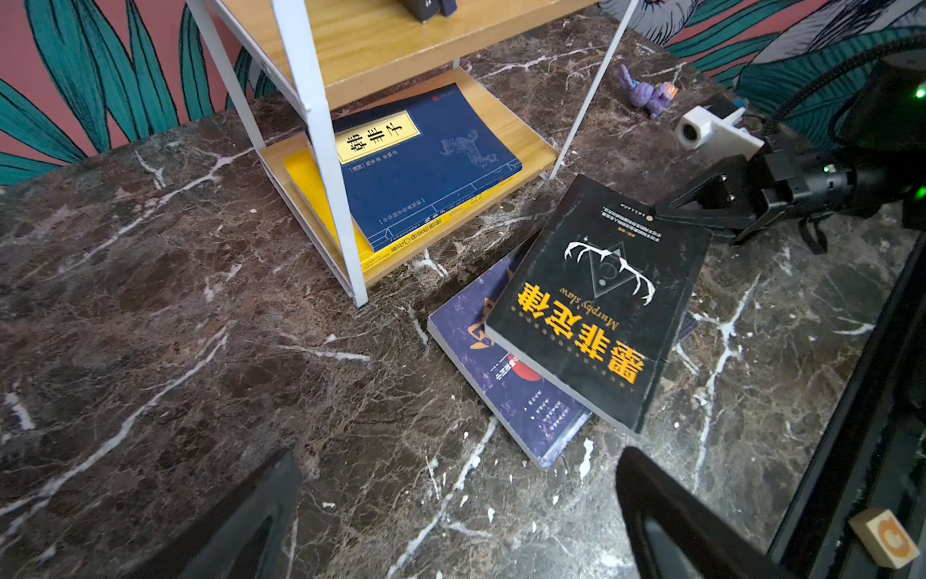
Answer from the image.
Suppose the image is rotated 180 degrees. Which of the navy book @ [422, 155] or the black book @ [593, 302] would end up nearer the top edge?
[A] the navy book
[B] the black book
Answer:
B
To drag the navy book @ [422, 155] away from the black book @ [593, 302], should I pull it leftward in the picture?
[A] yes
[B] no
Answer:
A
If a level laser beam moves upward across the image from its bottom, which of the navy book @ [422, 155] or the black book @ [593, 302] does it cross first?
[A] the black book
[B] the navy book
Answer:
A
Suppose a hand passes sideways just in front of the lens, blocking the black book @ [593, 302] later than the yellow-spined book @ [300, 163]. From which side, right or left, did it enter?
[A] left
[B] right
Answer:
A
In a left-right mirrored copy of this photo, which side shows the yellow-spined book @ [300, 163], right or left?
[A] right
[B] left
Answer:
A
